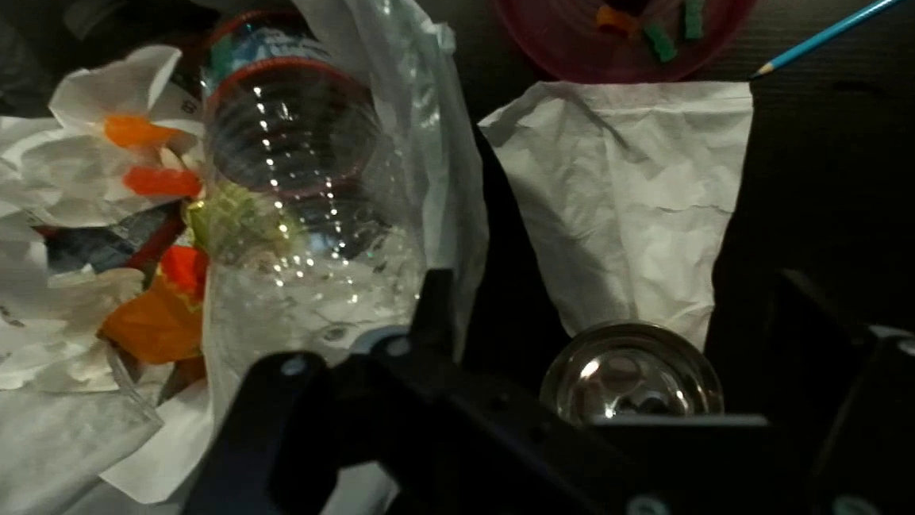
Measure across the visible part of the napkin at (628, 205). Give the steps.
Real size ≈ 15.8 cm
Edge pixels: (514, 193), (730, 216)
Apparent size = √((730 - 514)² + (216 - 193)²) = 217 px
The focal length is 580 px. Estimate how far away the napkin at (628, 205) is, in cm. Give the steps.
Depth = focal length × real size / apparent size = 580 × 15.8 / 217 = 42.2 cm
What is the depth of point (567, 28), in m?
0.41
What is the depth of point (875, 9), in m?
0.40
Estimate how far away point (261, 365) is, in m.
0.11
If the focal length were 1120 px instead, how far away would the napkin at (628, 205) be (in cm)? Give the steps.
Depth = focal length × real size / apparent size = 1120 × 15.8 / 217 = 81.5 cm
